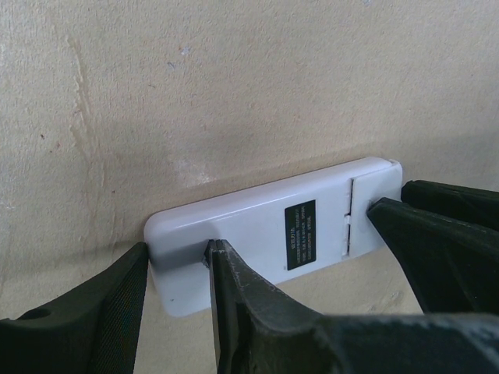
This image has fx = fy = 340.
Verify: TCP axis passes within 2 cm of the black label. Reply YES or NO.
Answer:
NO.
Determine if the end effector, advanced 2.8 cm along its pointing direction, would still be short of the black label. Reply YES or NO.
Answer:
NO.
